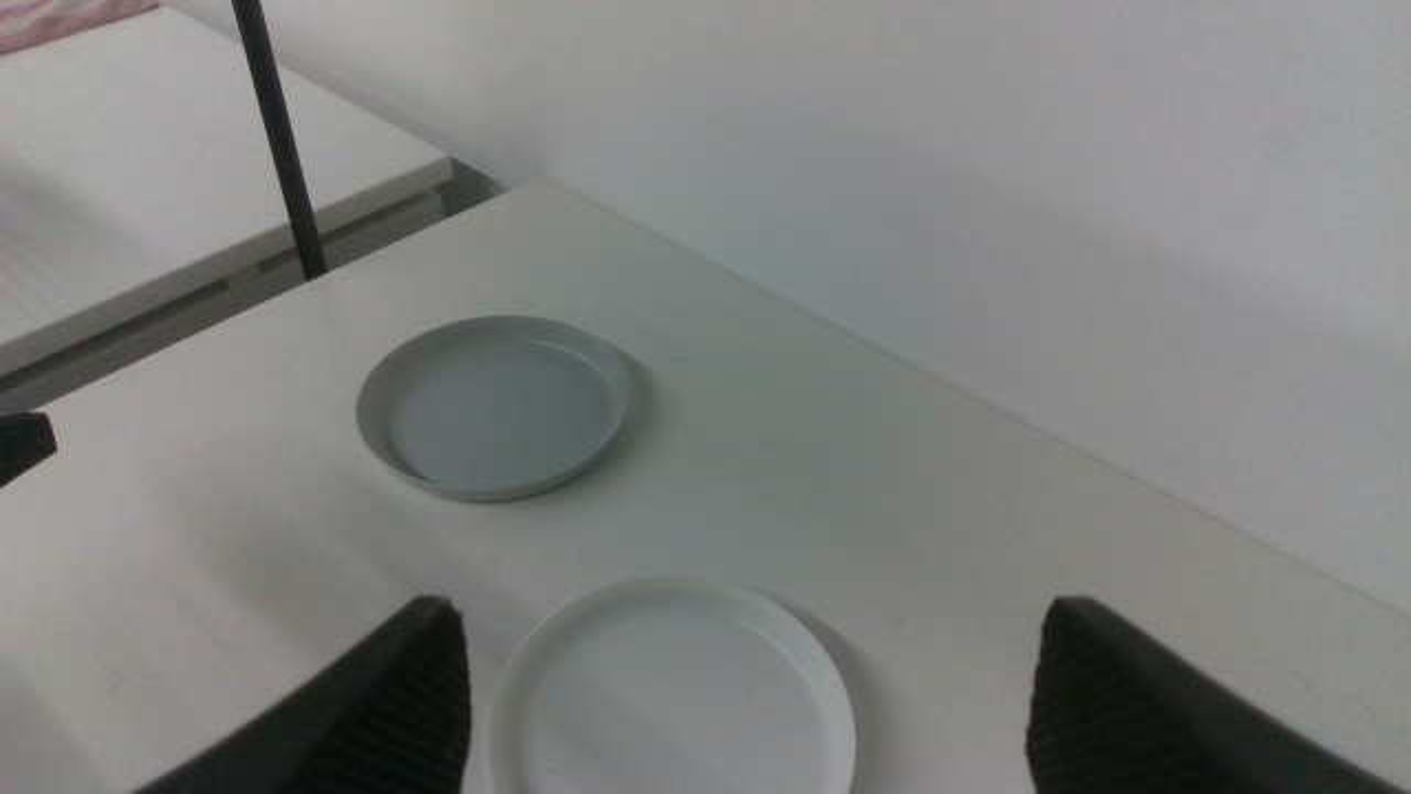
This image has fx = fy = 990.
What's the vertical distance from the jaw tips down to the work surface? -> Approx. 36.5 cm.
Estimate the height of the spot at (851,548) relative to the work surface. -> Approx. 0.0 cm.
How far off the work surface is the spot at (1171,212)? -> Approx. 18.0 cm.
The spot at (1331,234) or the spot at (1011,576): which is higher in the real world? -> The spot at (1331,234).
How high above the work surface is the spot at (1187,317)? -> Approx. 12.0 cm.
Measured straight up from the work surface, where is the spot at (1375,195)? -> Approx. 22.6 cm.
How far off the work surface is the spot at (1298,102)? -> Approx. 25.9 cm.
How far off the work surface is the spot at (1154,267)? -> Approx. 14.4 cm.
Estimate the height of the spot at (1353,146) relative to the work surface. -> Approx. 24.6 cm.
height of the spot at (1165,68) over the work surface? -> Approx. 25.6 cm.
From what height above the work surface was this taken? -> Approx. 46.8 cm.
